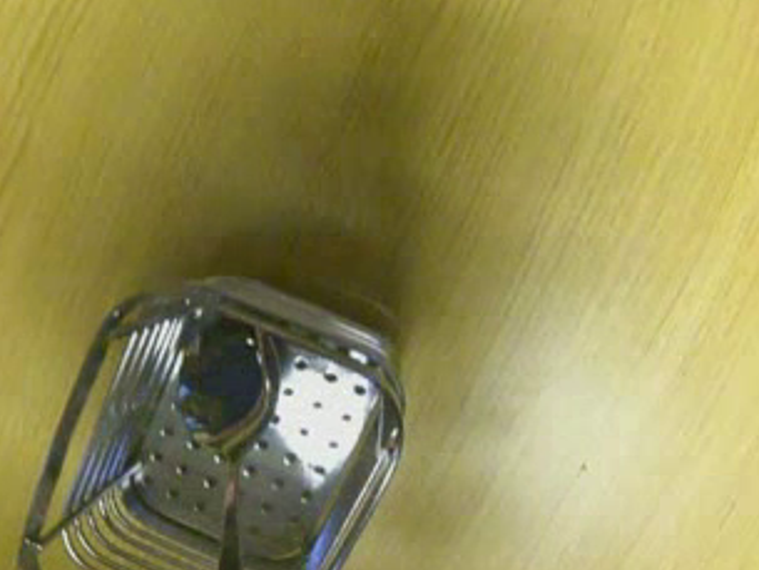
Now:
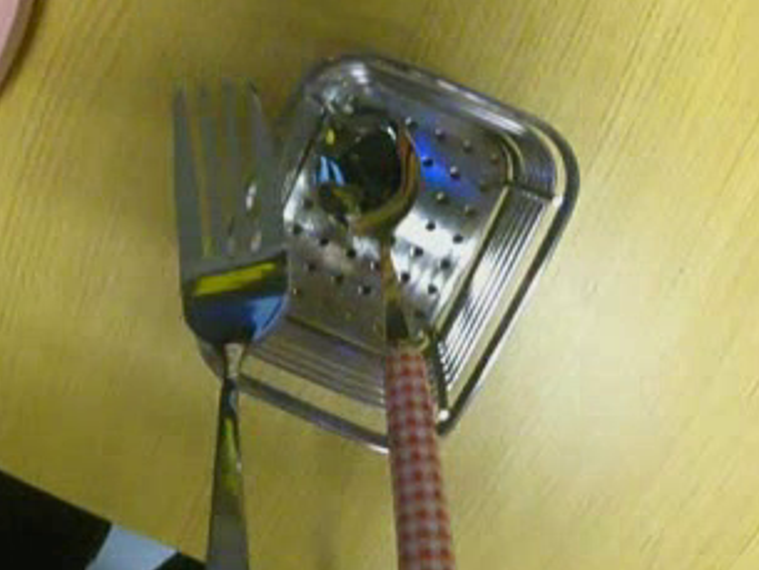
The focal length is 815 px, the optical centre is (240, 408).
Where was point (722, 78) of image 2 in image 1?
[644, 240]
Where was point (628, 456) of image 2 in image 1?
out of view
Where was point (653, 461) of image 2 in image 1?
out of view
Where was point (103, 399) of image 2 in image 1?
out of view
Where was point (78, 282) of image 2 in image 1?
out of view
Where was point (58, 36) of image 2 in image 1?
out of view
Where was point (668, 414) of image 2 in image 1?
out of view
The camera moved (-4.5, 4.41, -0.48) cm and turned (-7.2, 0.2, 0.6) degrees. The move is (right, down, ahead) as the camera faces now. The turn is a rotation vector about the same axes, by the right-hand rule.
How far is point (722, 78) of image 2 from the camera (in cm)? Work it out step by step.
Match in image 1: (644, 240)
Lens distortion: too large to triangulate
Depth ≈ 24.0 cm
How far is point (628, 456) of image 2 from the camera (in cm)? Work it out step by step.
Match in image 1: out of view, so can't triangulate
Depth ≈ 30.0 cm
